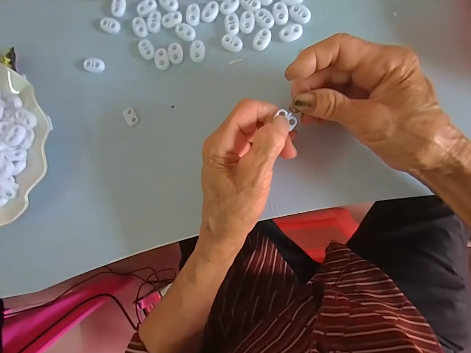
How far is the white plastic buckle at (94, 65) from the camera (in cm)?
28.3
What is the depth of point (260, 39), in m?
0.26
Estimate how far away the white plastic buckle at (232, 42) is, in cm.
26.9
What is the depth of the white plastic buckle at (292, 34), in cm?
26.1
